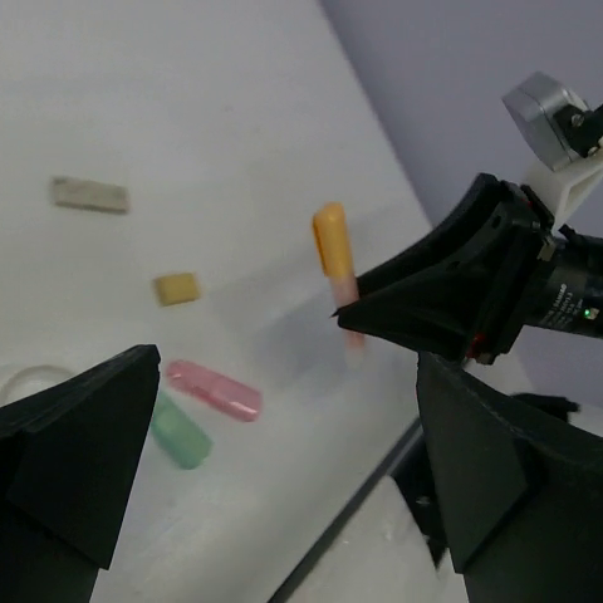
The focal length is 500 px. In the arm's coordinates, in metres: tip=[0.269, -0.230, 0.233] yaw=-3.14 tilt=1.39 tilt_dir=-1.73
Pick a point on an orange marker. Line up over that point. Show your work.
Orange marker: at (331, 231)
Where the gripper would land: (50, 447)
Error right in the image ~ 0.080 m
Error up in the image ~ 0.112 m
Image right, in the arm's axes = (cos(yaw), sin(yaw)) = (cos(-3.14), sin(-3.14)) = (-1.000, -0.002)
Image up, in the arm's axes = (-sin(yaw), cos(yaw)) = (0.002, -1.000)
Move = error right * image right + error up * image up = 0.080 * (-1.000, -0.002) + 0.112 * (0.002, -1.000) = (-0.080, -0.112) m
Target = tip + move = (0.269, -0.230) + (-0.080, -0.112) = (0.189, -0.342) m
Length of the move = sqrt((-0.080)**2 + (-0.112)**2) = 0.138 m
Lined up before moving (within 0.02 m)? 0.138 >= 0.02, so no
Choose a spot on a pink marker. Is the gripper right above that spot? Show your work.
Pink marker: at (230, 396)
Where the gripper would land: (50, 447)
Error right in the image ~ 0.123 m
Error up in the image ~ 0.054 m
Image right, in the arm's axes = (cos(yaw), sin(yaw)) = (cos(-3.14), sin(-3.14)) = (-1.000, -0.002)
Image up, in the arm's axes = (-sin(yaw), cos(yaw)) = (0.002, -1.000)
Move = error right * image right + error up * image up = 0.123 * (-1.000, -0.002) + 0.054 * (0.002, -1.000) = (-0.123, -0.054) m
Target = tip + move = (0.269, -0.230) + (-0.123, -0.054) = (0.146, -0.284) m
Length of the move = sqrt((-0.123)**2 + (-0.054)**2) = 0.134 m
Lined up (within 0.02 m)? 0.134 >= 0.02, so no
